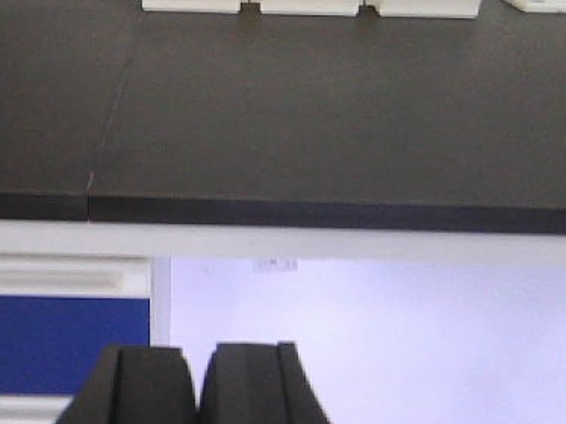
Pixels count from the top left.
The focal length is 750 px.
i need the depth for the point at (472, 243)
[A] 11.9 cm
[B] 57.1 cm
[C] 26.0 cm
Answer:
B
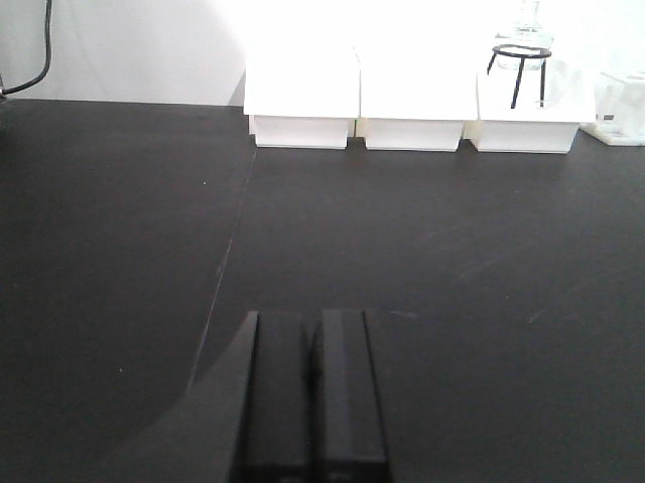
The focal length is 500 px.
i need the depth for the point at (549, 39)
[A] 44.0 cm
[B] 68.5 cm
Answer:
B
